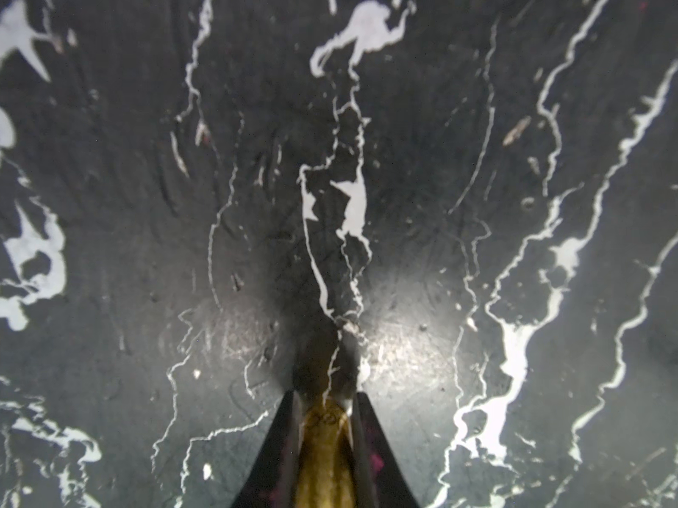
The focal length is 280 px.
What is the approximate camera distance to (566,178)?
76 mm

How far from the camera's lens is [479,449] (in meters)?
0.113

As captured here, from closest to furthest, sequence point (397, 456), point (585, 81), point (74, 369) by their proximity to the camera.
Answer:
point (585, 81)
point (74, 369)
point (397, 456)

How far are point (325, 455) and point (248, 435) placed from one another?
0.039 m

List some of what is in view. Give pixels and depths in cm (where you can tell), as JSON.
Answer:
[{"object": "gold cap", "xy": [325, 439]}, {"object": "black marble table", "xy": [109, 220], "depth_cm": 7.5}]

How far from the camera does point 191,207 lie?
0.245 feet

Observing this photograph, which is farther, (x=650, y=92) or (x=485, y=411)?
(x=485, y=411)

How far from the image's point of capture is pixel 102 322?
8.6cm

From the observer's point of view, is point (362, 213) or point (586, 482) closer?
point (362, 213)

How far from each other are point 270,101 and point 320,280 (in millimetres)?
46

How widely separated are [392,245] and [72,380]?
113mm

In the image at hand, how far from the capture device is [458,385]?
0.101 m

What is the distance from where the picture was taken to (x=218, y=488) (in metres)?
0.115

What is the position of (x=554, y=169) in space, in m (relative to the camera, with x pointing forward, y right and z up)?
(0.075, 0.056, 0.021)

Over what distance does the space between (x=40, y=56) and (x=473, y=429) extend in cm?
16.3

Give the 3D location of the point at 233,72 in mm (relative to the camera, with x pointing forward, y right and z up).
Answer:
(64, -24, 39)

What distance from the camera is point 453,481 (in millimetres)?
119

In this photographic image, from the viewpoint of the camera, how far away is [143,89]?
64 mm
